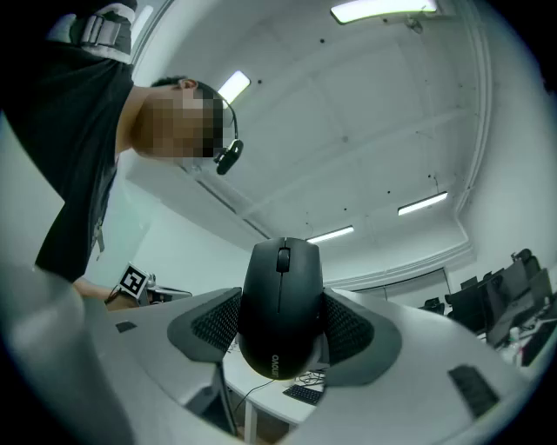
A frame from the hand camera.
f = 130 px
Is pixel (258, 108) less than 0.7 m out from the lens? No.
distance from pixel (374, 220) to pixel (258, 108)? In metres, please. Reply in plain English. The vector from pixel (374, 220) to pixel (258, 108) has a length of 3.55 m.
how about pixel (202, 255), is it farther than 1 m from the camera Yes.
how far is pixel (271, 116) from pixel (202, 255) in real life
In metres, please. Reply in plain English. The 3D distance between pixel (202, 255) and pixel (271, 116) comes to 2.63 m.
